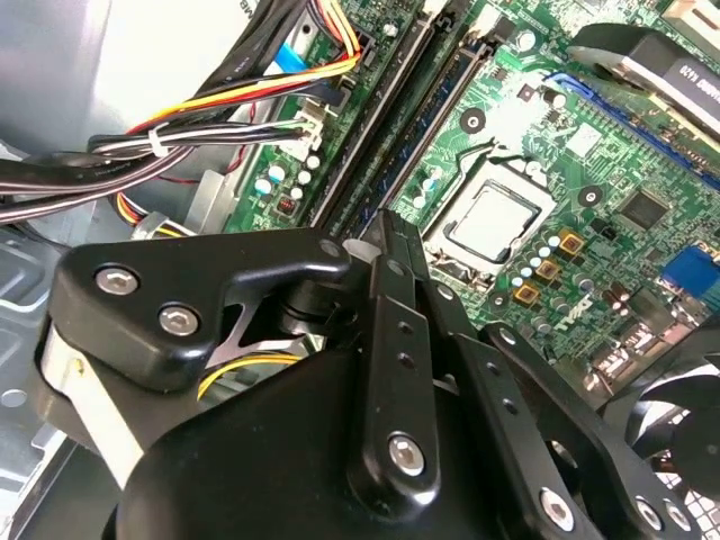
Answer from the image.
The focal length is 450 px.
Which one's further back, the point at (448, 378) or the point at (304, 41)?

the point at (304, 41)

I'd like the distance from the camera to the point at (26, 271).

around 22.7cm

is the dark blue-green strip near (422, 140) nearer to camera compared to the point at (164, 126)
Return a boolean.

false

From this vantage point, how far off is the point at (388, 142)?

around 21.0cm

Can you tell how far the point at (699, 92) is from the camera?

around 13.4cm

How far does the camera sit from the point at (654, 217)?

around 23.1cm

